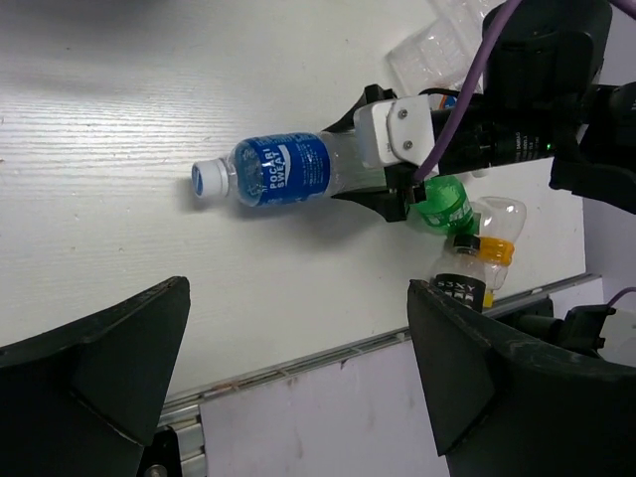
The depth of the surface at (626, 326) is 45 centimeters.
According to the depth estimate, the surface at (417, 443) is 50 centimeters from the camera.
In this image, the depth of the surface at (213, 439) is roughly 36 centimeters.
